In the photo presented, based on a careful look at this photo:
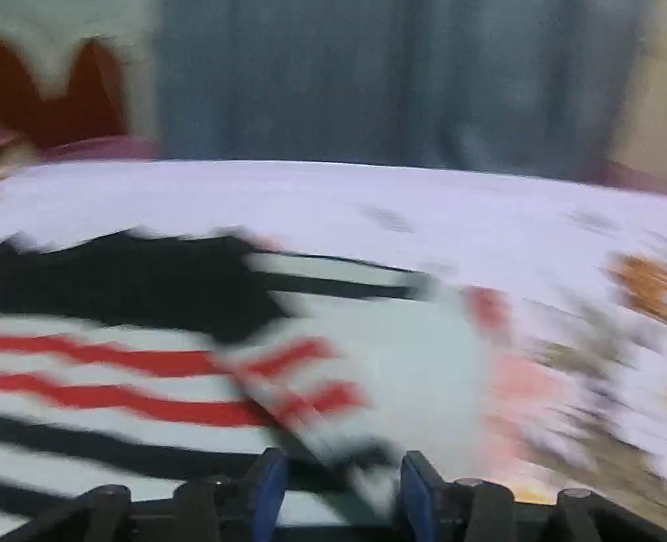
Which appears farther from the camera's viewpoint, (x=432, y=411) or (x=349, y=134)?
(x=349, y=134)

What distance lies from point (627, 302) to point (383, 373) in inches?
9.08

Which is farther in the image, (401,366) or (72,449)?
(401,366)

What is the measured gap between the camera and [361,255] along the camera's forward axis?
38.1 cm

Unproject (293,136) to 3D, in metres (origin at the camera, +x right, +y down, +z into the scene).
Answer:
(-0.132, -0.445, 1.582)

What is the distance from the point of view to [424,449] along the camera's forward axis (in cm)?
21.6

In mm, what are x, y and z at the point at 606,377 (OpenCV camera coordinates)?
(174, 62, 272)

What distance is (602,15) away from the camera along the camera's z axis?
1.26 meters

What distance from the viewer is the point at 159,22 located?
1.43m

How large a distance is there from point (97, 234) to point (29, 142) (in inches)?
63.49

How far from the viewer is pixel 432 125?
4.986 ft

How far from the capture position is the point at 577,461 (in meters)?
0.22

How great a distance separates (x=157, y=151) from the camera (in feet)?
5.36

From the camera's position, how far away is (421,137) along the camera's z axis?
1.55 metres

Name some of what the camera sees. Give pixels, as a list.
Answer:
- sleeve cuff [328,418]

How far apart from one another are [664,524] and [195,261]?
34.9cm

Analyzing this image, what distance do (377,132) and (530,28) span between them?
0.62m
